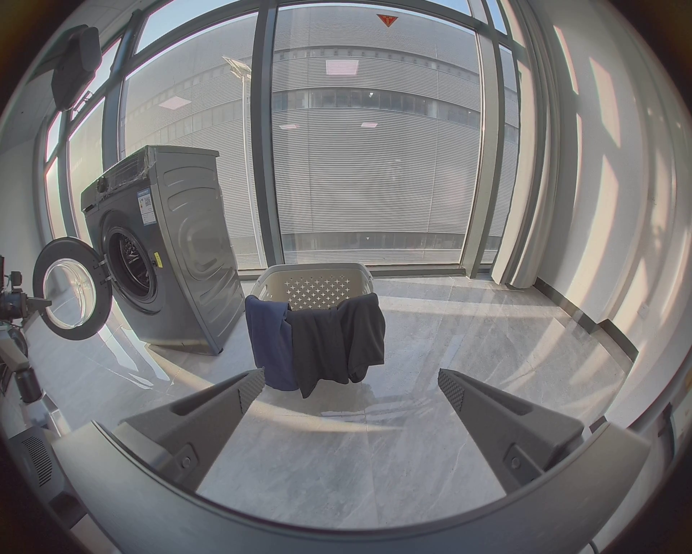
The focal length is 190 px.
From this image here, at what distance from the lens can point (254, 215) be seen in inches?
45.49

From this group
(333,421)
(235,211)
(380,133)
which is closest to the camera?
(333,421)

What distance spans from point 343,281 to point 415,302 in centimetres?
54.9

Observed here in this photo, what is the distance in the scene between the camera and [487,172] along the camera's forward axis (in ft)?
3.281

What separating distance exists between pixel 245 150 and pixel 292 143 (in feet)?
0.983

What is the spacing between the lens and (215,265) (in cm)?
71.6

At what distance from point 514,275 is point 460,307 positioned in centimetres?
61.2

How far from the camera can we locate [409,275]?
1.364 m

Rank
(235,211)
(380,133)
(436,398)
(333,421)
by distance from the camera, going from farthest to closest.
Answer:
1. (235,211)
2. (380,133)
3. (436,398)
4. (333,421)

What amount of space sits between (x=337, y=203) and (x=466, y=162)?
0.972 meters

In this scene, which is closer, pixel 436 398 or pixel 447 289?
pixel 436 398

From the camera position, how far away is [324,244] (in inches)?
51.54

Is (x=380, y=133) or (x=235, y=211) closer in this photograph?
(x=380, y=133)

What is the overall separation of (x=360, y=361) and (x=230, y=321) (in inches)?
26.78

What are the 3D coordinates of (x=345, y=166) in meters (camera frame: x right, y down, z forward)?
(-0.004, -0.692, 1.067)

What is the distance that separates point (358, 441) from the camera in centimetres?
45.0

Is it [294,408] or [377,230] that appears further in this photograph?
[377,230]

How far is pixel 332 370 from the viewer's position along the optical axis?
0.558 metres

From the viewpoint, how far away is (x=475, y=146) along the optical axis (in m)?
1.007

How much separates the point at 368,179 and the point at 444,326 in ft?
3.195

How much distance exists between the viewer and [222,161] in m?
0.955

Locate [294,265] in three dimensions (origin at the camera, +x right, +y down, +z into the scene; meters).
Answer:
(-0.197, -0.043, 0.705)

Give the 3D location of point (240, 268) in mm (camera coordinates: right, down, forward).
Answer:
(-817, -66, 1345)
